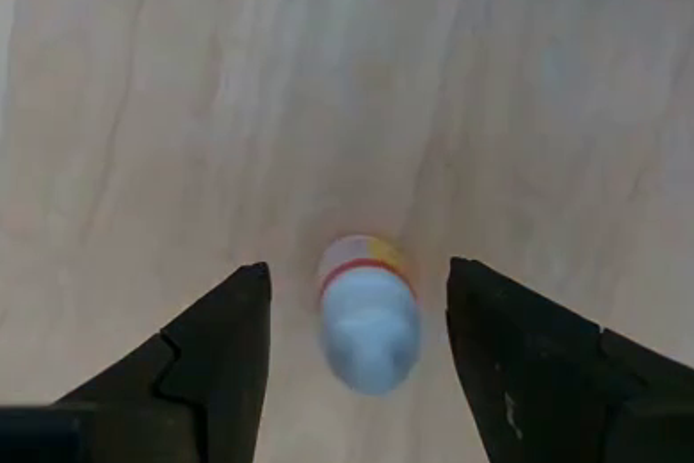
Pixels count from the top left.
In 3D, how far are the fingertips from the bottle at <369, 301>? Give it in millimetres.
approx. 8 mm
